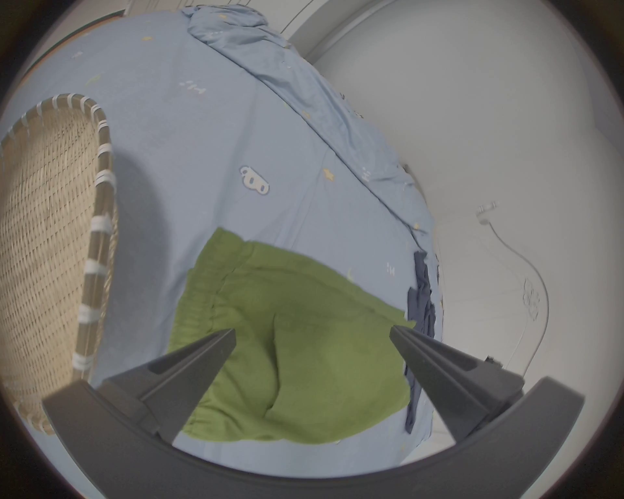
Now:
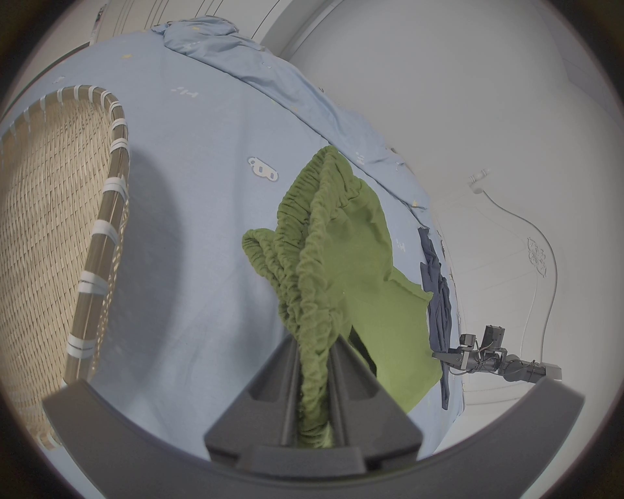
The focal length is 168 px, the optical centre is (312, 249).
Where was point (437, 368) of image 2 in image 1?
[404, 395]
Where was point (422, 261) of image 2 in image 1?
[412, 286]
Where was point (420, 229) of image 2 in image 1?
[417, 253]
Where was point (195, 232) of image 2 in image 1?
[174, 243]
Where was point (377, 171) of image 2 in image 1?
[382, 190]
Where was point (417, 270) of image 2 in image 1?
[403, 296]
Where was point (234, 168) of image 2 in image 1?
[224, 178]
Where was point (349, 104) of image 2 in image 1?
[370, 113]
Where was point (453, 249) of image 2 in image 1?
[448, 276]
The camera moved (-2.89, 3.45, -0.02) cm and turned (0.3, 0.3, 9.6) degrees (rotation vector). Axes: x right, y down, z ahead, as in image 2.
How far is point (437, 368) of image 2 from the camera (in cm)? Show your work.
Same point in image 1: (404, 395)
Lens distortion: too large to triangulate
Depth by eye ≈ 30.1 cm
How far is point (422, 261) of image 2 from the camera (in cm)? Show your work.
Same point in image 1: (412, 286)
Lens distortion: too large to triangulate
Depth by eye ≈ 55.7 cm
